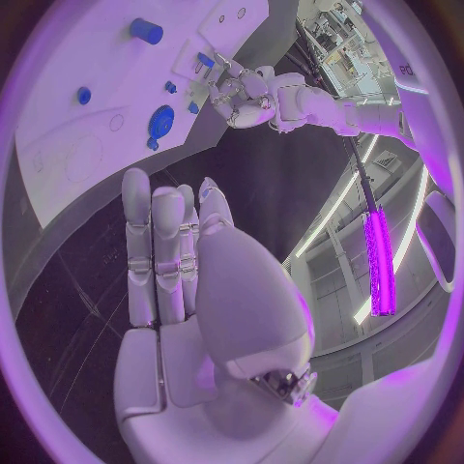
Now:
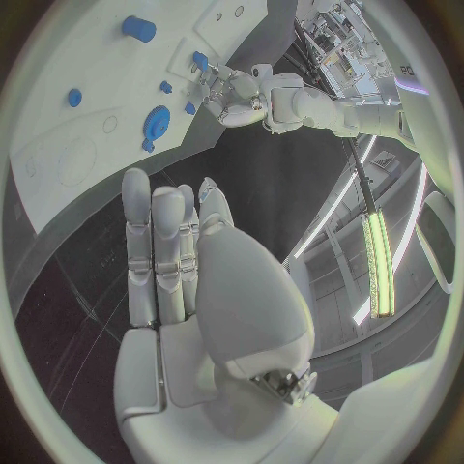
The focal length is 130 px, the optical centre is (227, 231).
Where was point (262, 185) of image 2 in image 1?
[263, 184]
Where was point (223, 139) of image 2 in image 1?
[225, 138]
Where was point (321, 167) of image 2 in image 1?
[322, 166]
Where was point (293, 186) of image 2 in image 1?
[294, 185]
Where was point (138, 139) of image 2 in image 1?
[143, 137]
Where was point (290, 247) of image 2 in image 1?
[291, 247]
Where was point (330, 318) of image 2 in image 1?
[331, 318]
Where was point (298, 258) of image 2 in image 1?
[299, 257]
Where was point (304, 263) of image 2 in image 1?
[305, 262]
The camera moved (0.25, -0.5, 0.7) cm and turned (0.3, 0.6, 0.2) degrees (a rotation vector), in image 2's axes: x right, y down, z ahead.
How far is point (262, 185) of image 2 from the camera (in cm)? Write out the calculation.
Match in image 1: (263, 184)
Lens distortion: too large to triangulate
Depth ~ 105.3 cm
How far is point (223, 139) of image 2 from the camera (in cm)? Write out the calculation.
Match in image 1: (225, 138)
Lens distortion: too large to triangulate
Depth ~ 93.8 cm
